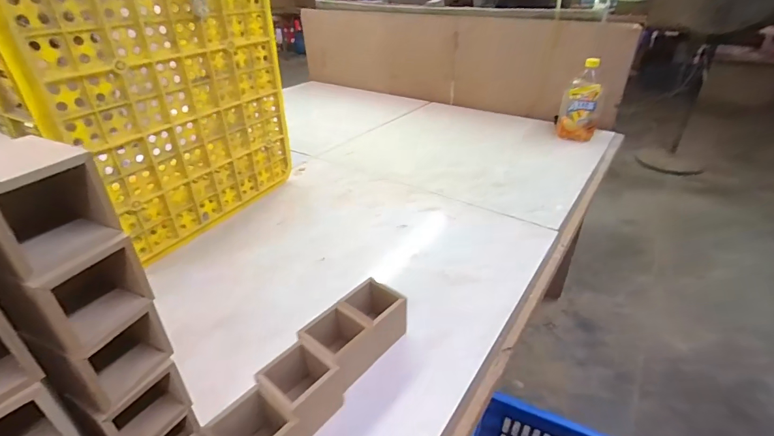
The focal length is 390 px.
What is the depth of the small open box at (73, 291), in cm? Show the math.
Endpoints: (49, 322), (147, 278)
Physical span ≈ 7.4 cm
Apparent span = sqrt((147 - 49)^2 + (322 - 278)^2) = 107 px
Distance = focal length * physical span / apparent span = 390 * 7.4 / 107 = 27.0 cm
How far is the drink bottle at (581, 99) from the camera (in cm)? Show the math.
Endpoints: (589, 57), (573, 140)
Physical span ≈ 22.2 cm
Apparent span = sqrt((589 - 573)^2 + (140 - 57)^2) = 85 px
Distance = focal length * physical span / apparent span = 390 * 22.2 / 85 = 101.9 cm
